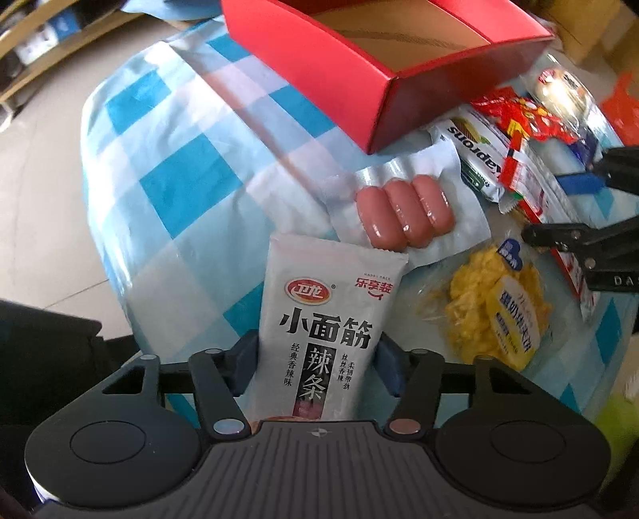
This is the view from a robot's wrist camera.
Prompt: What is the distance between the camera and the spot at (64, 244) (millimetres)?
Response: 400

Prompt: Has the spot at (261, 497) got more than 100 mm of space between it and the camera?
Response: No

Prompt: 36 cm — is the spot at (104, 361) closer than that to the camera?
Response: Yes

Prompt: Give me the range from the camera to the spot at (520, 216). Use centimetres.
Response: 17.1

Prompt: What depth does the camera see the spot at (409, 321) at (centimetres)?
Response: 15.8

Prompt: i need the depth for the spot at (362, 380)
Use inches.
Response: 5.0

